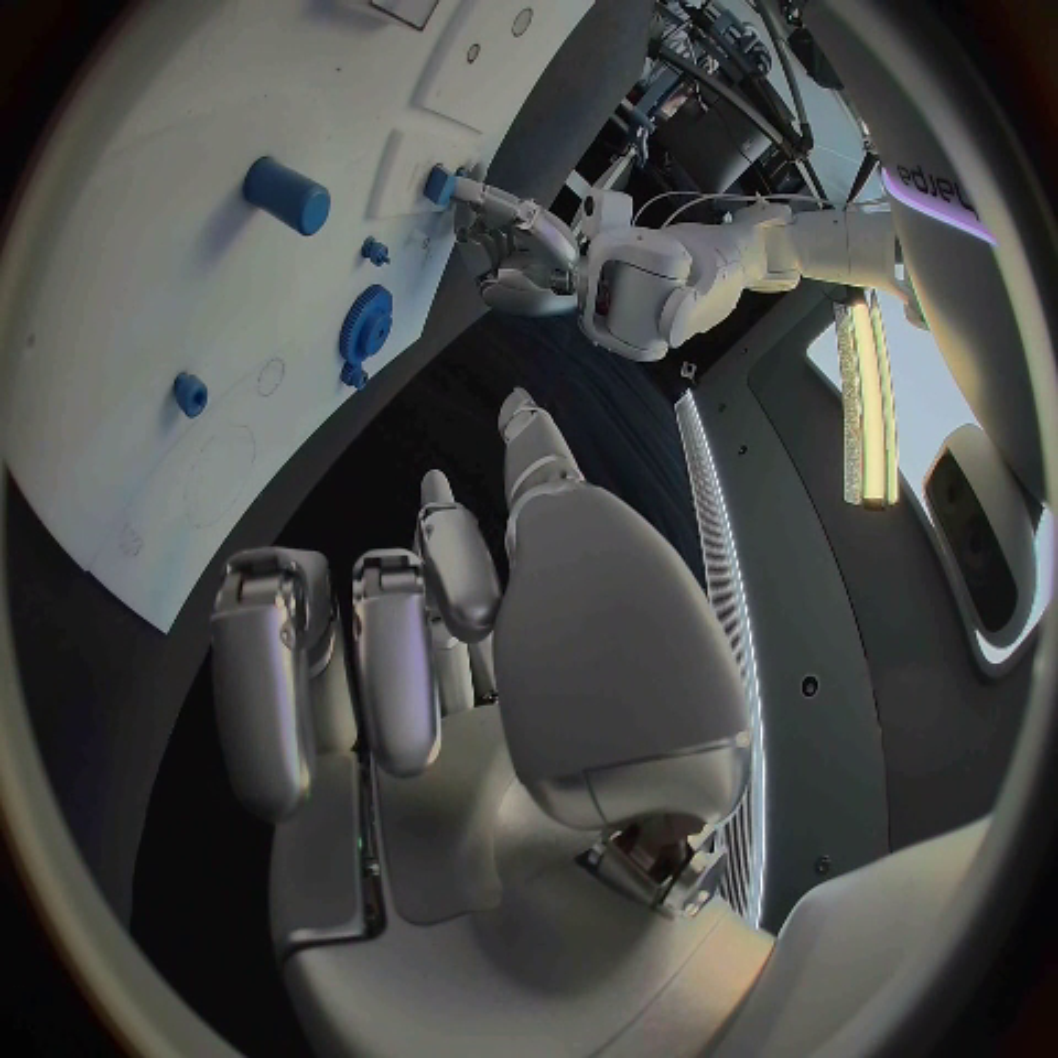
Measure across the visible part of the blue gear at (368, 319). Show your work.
True size: about 8.1 cm
Edge pixels: (342, 381), (384, 286)
Size in the image = sqrt((384 - 342)^2 + (381 - 286)^2) = 104 px
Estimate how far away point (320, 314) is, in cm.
16.2
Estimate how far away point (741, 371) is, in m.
2.029
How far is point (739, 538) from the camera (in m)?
1.578
